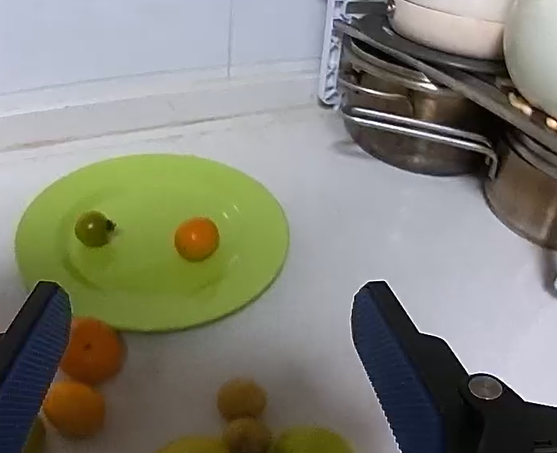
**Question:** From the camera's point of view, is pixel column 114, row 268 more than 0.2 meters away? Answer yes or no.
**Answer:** Yes.

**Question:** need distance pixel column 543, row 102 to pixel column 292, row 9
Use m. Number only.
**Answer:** 0.333

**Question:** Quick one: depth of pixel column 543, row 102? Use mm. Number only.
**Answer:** 345

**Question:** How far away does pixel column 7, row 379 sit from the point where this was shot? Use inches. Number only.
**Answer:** 3.0

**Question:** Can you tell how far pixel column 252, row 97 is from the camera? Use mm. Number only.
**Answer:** 586

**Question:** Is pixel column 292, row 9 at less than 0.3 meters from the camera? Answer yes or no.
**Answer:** No.

